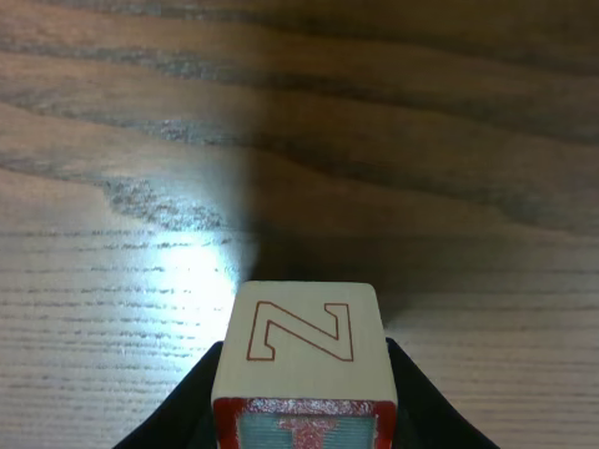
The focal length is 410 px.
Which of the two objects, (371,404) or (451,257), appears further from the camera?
(451,257)

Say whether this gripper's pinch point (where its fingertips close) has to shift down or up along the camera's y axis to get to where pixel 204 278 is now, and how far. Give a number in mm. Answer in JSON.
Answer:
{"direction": "up", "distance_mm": 21}

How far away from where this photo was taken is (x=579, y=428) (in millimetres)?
117

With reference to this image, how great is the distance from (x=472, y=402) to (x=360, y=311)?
5.9cm

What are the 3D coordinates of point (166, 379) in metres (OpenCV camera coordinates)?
(-0.038, 0.044, 0.114)

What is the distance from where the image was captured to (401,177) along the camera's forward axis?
9.2cm

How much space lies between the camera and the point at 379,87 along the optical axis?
0.279 feet

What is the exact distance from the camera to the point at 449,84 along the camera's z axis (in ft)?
0.276

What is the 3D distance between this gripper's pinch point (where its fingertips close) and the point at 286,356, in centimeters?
2.6

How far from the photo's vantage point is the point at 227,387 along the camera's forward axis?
6.8 cm

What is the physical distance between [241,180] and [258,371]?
0.043 metres

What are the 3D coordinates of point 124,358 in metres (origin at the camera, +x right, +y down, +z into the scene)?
(-0.049, 0.037, 0.112)

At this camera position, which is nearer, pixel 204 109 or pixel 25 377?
pixel 204 109

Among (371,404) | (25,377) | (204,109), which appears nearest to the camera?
(371,404)

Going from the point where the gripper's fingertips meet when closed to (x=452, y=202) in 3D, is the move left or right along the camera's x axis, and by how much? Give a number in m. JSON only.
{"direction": "right", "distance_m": 0.036}

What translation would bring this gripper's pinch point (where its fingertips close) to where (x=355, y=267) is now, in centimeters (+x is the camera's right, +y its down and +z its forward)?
(1.4, -2.4, 0.5)

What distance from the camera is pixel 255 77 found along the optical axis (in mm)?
85

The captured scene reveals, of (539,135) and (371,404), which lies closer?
(371,404)

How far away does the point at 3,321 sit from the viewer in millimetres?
109

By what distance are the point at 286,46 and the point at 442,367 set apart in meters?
0.090

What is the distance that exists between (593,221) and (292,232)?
0.231ft

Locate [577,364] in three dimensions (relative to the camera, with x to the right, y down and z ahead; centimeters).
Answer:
(7.5, 3.8, 10.9)

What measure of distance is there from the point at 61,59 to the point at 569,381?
0.149 metres

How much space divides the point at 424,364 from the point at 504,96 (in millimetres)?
70

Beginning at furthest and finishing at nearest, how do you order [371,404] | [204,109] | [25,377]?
[25,377] → [204,109] → [371,404]

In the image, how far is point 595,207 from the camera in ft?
0.305

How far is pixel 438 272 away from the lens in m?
0.100
